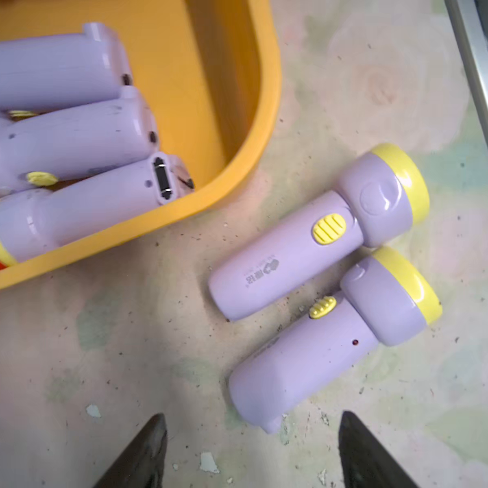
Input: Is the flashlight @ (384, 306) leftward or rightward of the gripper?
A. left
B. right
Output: B. right
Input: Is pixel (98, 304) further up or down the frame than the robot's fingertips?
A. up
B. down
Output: A. up
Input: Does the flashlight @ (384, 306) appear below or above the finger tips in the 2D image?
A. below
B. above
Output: B. above
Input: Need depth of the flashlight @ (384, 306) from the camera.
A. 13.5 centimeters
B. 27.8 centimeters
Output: A. 13.5 centimeters
